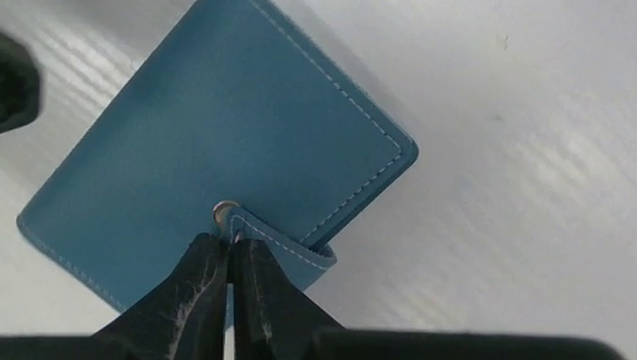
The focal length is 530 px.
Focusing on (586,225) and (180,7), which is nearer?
(180,7)

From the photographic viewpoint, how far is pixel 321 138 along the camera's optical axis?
0.159 m

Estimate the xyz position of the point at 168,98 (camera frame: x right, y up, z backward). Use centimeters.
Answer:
(-4.5, 2.4, -15.3)

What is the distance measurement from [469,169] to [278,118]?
0.064 meters

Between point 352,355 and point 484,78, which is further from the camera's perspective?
point 484,78

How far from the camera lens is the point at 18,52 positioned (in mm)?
84

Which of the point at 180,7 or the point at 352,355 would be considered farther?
the point at 180,7

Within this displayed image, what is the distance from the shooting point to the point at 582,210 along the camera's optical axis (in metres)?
0.182

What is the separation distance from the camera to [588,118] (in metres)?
0.173

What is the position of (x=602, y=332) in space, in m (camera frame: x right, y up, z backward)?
(0.096, -0.052, -0.196)

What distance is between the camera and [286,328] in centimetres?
8.2

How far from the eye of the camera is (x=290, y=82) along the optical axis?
153 millimetres

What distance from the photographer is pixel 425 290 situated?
0.622ft

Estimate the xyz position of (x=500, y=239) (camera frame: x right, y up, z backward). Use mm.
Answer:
(59, -20, -184)

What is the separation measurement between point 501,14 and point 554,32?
0.053ft

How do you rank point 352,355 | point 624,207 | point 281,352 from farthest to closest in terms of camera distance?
1. point 624,207
2. point 281,352
3. point 352,355

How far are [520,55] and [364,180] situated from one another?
5.8cm

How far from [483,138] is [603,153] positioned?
3.7 cm

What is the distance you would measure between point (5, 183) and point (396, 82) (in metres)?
0.137

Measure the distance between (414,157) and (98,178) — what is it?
0.321 ft

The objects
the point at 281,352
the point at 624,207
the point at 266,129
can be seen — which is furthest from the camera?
the point at 624,207

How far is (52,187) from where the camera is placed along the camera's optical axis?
0.159 m

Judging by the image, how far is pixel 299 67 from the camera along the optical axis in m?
0.152
